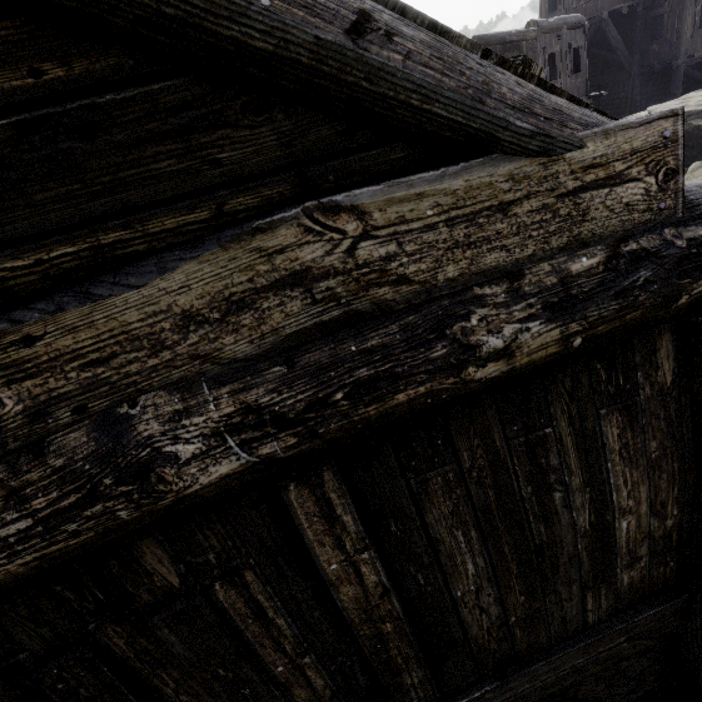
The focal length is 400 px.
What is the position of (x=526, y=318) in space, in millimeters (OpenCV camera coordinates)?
(644, -120, 1436)

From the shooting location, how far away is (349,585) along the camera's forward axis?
1732mm

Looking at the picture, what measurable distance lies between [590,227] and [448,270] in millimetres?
599

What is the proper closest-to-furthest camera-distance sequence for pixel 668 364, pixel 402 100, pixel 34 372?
pixel 402 100
pixel 34 372
pixel 668 364

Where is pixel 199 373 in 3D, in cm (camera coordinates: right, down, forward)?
(-49, 7, 134)

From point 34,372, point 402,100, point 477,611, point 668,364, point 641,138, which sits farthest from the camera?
point 477,611

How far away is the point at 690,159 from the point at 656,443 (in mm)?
16643

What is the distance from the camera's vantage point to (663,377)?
1.84 meters

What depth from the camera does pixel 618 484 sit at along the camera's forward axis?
1976 millimetres

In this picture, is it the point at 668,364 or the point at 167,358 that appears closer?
the point at 167,358

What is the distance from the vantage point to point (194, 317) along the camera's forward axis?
129cm

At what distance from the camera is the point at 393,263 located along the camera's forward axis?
1372 mm

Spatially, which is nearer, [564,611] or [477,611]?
[477,611]

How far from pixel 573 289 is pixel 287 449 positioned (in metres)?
1.20

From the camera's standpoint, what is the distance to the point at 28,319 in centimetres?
122

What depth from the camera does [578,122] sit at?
1401 mm

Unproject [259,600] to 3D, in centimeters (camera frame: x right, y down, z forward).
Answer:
(-39, 108, 176)

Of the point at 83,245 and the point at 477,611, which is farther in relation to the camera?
the point at 477,611

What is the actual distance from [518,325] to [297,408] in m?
0.85

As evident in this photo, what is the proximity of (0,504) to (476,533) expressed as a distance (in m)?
1.83

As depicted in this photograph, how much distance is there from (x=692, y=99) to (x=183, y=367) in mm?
19416

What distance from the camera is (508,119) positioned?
1.29m

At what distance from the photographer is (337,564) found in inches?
66.1
